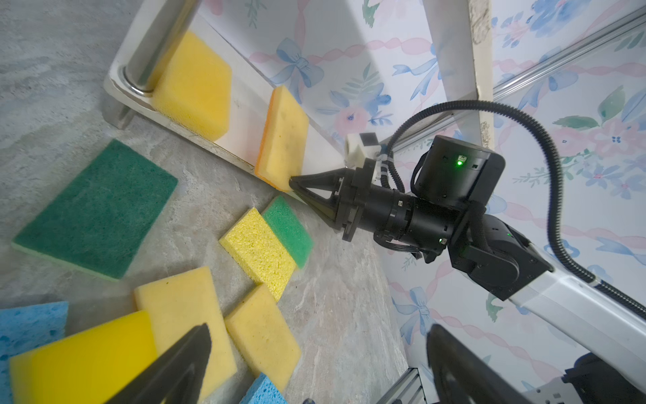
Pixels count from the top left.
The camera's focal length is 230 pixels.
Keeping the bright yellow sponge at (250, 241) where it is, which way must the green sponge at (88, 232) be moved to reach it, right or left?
right

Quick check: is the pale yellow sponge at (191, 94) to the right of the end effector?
No

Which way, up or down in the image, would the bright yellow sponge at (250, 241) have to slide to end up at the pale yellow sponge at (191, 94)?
up

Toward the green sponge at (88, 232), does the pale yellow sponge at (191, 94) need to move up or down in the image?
down

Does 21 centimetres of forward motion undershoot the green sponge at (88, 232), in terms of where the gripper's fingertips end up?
No

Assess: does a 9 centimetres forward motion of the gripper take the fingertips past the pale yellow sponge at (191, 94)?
No

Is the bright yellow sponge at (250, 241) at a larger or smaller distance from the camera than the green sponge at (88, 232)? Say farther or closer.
farther

